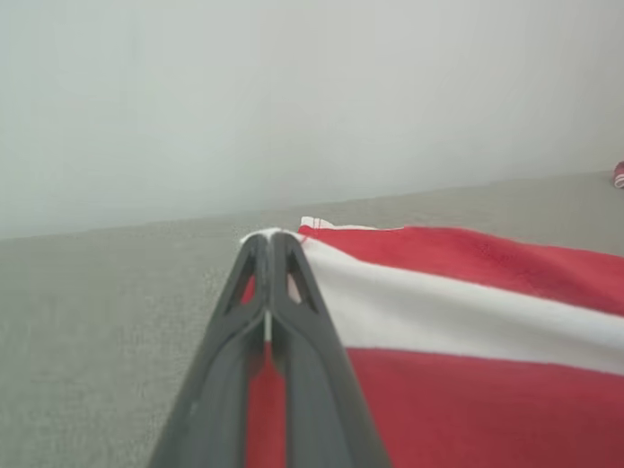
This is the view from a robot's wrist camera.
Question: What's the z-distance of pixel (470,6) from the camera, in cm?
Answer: 57.3 centimetres

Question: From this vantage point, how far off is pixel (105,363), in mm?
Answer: 243 millimetres

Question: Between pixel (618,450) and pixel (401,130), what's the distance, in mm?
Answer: 475 millimetres

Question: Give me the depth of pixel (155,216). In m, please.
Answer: 0.549 metres

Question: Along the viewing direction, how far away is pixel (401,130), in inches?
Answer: 24.9 inches

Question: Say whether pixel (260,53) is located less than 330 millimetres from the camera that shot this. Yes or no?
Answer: No

